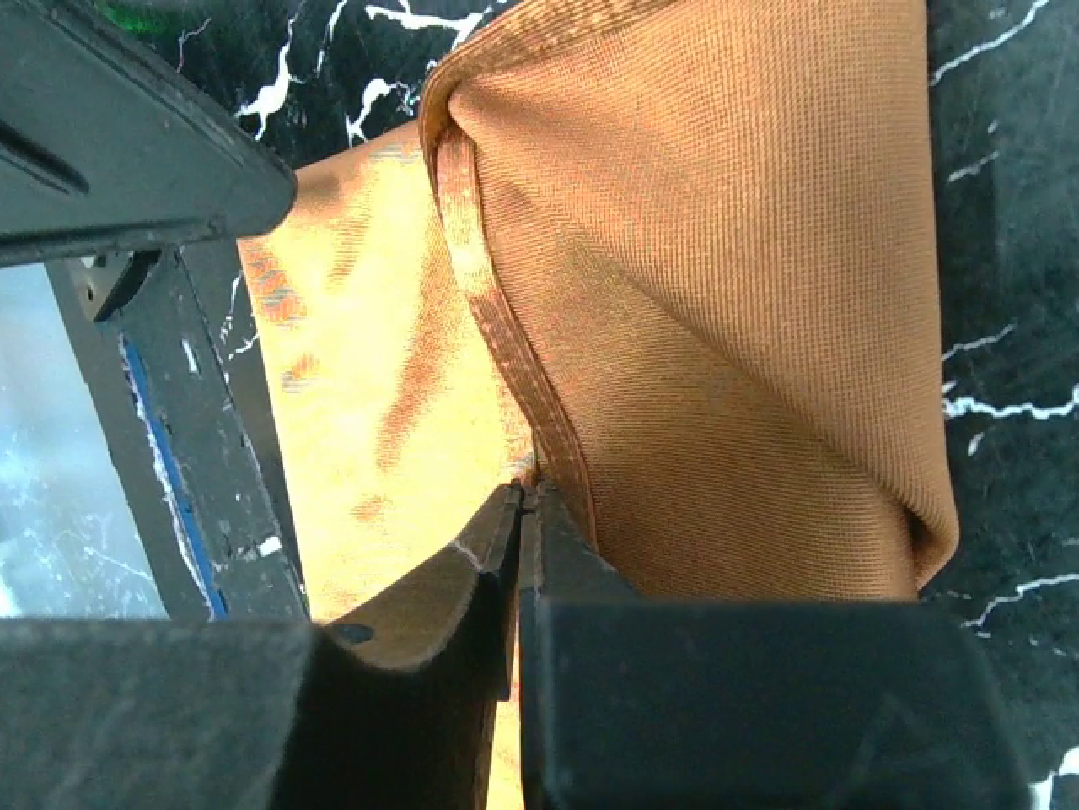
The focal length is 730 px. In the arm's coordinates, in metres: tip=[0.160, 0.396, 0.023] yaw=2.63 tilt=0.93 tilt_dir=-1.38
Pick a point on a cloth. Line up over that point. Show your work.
Cloth: pixel (612, 260)
Going straight down, the gripper lands at: (548, 488)
Gap right in the picture ≈ 0.030 m
Gap up in the picture ≈ 0.048 m
Picture right, in the arm's axes = (cos(yaw), sin(yaw)) = (cos(2.63), sin(2.63)) = (-0.872, 0.490)
Picture up, in the arm's axes = (-sin(yaw), cos(yaw)) = (-0.490, -0.872)
Move = gap right × picture right + gap up × picture up = 0.030 × (-0.872, 0.490) + 0.048 × (-0.490, -0.872) = (-0.050, -0.027) m
Goal = tip + move = (0.160, 0.396) + (-0.050, -0.027) = (0.110, 0.369) m
Length of the move = √((-0.050)² + (-0.027)²) = 0.057 m
Lined up to begin with (within 0.02 m)? 0.057 ≥ 0.02, so no
